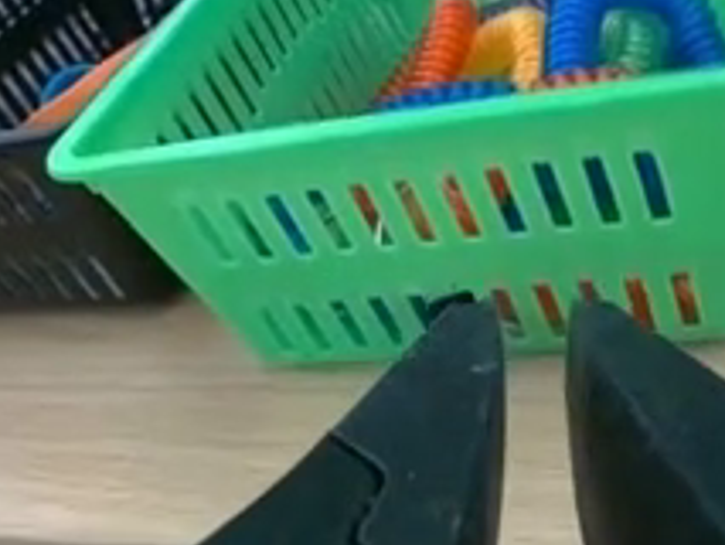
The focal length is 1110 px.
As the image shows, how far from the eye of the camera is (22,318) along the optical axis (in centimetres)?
27.1

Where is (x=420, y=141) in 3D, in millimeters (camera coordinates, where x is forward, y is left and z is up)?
(159, -9, 19)

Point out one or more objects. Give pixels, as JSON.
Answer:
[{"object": "green plastic mesh tray", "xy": [464, 107]}]

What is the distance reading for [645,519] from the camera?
0.262 ft

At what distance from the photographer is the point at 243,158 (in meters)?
0.170

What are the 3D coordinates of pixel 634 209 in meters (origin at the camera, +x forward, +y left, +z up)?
(0.161, -0.041, 0.009)

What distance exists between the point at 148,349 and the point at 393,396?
16.7 cm

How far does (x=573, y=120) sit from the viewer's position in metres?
0.151

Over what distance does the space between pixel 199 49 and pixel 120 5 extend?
0.512 feet

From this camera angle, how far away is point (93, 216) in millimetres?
226

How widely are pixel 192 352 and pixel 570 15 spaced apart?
0.343 feet

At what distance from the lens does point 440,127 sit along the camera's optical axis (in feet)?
0.513

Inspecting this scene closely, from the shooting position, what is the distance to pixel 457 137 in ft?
0.517

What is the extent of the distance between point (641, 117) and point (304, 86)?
108mm

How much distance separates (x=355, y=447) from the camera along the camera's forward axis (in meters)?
0.076
